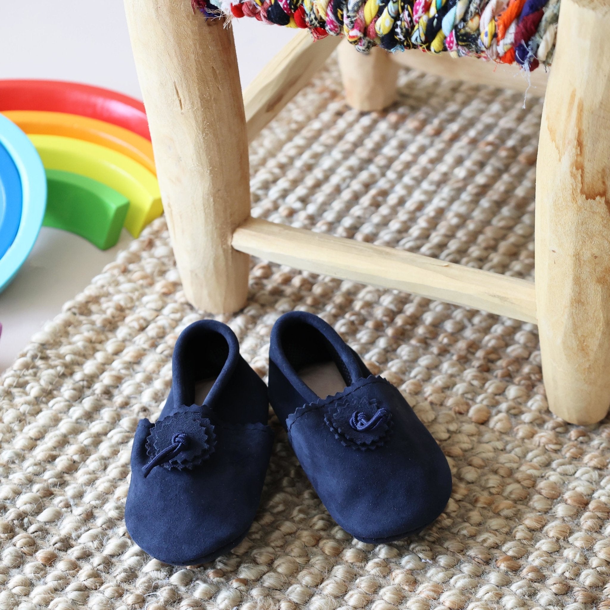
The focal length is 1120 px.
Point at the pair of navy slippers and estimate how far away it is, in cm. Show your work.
Location: (237, 443)
Opposite edges: (132, 453), (430, 436)
Size in the image = √((430 − 132)² + (453 − 436)²) = 298 px
Actual size ≈ 13.1 cm
Depth = focal length × actual size / size in the image = 1120 × 13.1 / 298 = 49.2 cm
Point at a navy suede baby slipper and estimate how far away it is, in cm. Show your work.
Location: (200, 454)
Opposite edges: (178, 563), (225, 325)
Size in the image = √((225 − 178)² + (563 − 325)²) = 243 px
Actual size ≈ 10.7 cm
Depth = focal length × actual size / size in the image = 1120 × 10.7 / 243 = 49.3 cm
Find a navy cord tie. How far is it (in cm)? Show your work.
Location: (167, 452)
Opposite edges: (142, 473), (187, 435)
Size in the image = √((187 − 142)² + (473 − 435)²) = 59 px
Actual size ≈ 2.5 cm
Depth = focal length × actual size / size in the image = 1120 × 2.5 / 59 = 47.5 cm
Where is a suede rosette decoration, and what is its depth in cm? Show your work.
Location: (180, 441)
Opposite edges: (142, 468), (213, 425)
Size in the image = √((213 − 142)² + (468 − 425)²) = 83 px
Actual size ≈ 3.6 cm
Depth = focal length × actual size / size in the image = 1120 × 3.6 / 83 = 48.6 cm
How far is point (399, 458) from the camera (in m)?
0.488
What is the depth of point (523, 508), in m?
0.519
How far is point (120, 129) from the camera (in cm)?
67.3
